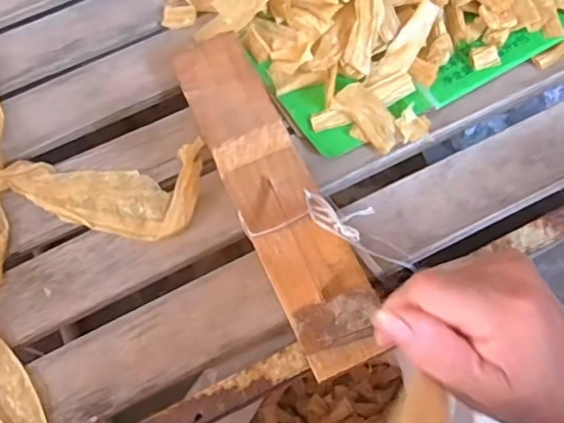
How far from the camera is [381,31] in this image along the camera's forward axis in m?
0.44

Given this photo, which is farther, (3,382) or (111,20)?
(111,20)

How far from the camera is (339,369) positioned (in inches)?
14.12

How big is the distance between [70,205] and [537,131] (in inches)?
14.27

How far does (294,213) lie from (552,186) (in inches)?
7.58

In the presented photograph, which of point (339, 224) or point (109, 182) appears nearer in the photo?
point (339, 224)

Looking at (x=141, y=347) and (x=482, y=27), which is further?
(x=482, y=27)

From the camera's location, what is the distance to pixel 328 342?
353mm

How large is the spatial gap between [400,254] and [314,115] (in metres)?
0.13

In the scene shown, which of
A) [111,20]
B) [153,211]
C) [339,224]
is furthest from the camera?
[111,20]

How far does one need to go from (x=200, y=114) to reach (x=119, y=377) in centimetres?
20.1

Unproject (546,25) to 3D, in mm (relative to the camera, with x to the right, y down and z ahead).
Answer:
(212, -149, 454)

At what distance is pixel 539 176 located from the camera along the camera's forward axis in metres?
0.42

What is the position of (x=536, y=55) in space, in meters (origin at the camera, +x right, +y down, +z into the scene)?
(0.205, -0.126, 0.456)

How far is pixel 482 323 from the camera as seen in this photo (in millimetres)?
245

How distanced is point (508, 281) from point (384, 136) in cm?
19.8

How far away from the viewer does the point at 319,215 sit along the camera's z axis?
0.39 m

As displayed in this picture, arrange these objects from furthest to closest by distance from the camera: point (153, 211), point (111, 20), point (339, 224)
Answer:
point (111, 20)
point (153, 211)
point (339, 224)

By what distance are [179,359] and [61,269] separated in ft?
0.38

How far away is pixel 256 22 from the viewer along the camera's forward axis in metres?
0.47

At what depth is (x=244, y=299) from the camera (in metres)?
0.41

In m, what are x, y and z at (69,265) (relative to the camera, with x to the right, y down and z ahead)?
(-0.159, 0.041, 0.424)

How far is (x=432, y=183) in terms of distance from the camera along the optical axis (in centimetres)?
42.5
